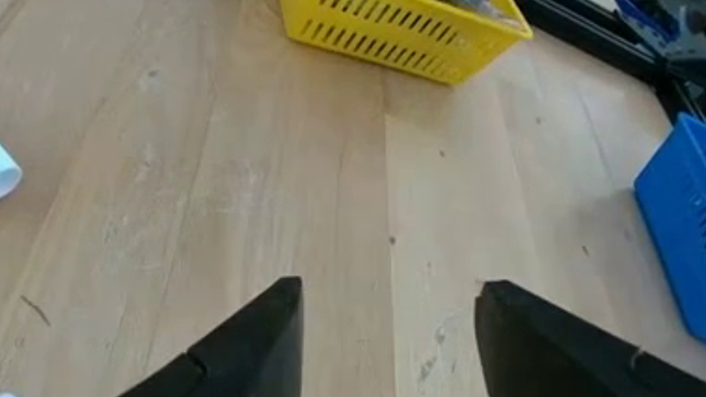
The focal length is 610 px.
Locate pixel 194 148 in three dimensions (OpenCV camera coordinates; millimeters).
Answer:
(-69, -22, 262)

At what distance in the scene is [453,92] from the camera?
1.305 feet

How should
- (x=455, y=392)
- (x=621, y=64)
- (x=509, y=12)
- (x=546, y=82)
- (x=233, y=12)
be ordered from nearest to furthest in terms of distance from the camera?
(x=455, y=392) → (x=233, y=12) → (x=509, y=12) → (x=546, y=82) → (x=621, y=64)

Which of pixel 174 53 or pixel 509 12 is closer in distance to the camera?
pixel 174 53

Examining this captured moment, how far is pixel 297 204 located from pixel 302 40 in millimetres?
120

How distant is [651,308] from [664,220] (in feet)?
0.22

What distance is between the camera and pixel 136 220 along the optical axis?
22.5cm

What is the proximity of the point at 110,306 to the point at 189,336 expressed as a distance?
28 mm

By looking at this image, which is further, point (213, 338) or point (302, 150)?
point (302, 150)

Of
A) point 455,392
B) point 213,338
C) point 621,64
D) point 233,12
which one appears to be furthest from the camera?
point 621,64

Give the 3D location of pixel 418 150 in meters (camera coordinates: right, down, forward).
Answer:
(0.036, -0.027, 0.340)

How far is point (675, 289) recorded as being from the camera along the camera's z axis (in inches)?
14.54

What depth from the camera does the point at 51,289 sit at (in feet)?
0.63

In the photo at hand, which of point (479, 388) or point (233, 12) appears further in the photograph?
point (233, 12)

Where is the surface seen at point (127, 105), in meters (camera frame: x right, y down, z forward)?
(-0.097, -0.040, 0.259)

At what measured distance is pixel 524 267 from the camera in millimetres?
320

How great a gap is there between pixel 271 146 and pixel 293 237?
0.05 metres

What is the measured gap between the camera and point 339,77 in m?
0.35

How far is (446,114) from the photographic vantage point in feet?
1.24

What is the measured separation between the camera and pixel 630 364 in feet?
0.24

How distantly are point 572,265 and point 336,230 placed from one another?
14.8cm

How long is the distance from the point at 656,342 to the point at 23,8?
0.36 meters

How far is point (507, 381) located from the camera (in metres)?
0.09
